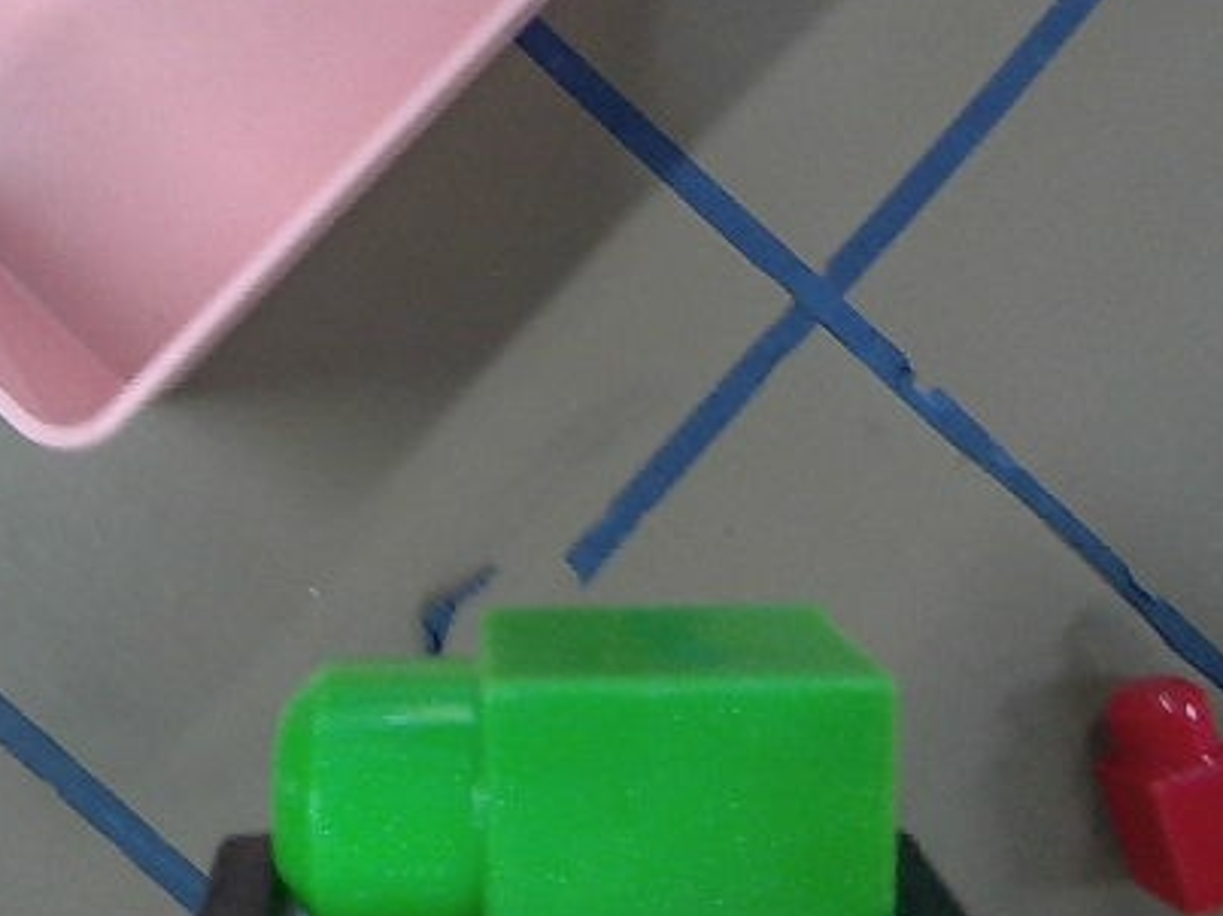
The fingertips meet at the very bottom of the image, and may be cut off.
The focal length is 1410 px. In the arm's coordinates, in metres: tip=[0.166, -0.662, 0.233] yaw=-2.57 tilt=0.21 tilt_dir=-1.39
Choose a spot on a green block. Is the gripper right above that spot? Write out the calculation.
Green block: pixel (647, 793)
Spot straight below the gripper: (565, 905)
Offset right in the image ≈ 0.002 m
Offset up in the image ≈ 0.019 m
Image right, in the arm's axes = (cos(yaw), sin(yaw)) = (cos(-2.57), sin(-2.57)) = (-0.841, -0.541)
Image up, in the arm's axes = (-sin(yaw), cos(yaw)) = (0.541, -0.841)
Move = offset right × image right + offset up × image up = 0.002 × (-0.841, -0.541) + 0.019 × (0.541, -0.841) = (0.009, -0.017) m
New position = tip + move = (0.166, -0.662) + (0.009, -0.017) = (0.175, -0.679) m
Distance to move = √(0.009² + (-0.017)²) = 0.019 m
Lined up (within 0.02 m)? 0.019 < 0.02, so yes
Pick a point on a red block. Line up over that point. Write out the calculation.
Red block: pixel (1188, 793)
Spot straight below the gripper: (565, 905)
Offset right in the image ≈ 0.196 m
Offset up in the image ≈ -0.034 m (measured parallel to the ground, though from here the point appears above the landing spot)
Image right, in the arm's axes = (cos(yaw), sin(yaw)) = (cos(-2.57), sin(-2.57)) = (-0.841, -0.541)
Image up, in the arm's axes = (-sin(yaw), cos(yaw)) = (0.541, -0.841)
Move = offset right × image right + offset up × image up = 0.196 × (-0.841, -0.541) + (-0.034) × (0.541, -0.841) = (-0.183, -0.077) m
New position = tip + move = (0.166, -0.662) + (-0.183, -0.077) = (-0.017, -0.739) m
Distance to move = √((-0.183)² + (-0.077)²) = 0.199 m
Lined up to begin with (within 0.02 m)? 0.199 ≥ 0.02, so no
